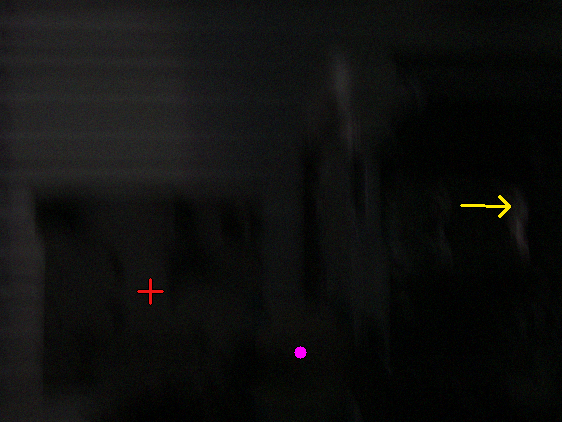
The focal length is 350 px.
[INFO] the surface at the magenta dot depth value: 0.151 m
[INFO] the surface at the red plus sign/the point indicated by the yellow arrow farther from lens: the point indicated by the yellow arrow
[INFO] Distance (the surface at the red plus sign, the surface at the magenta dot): 0.113 m
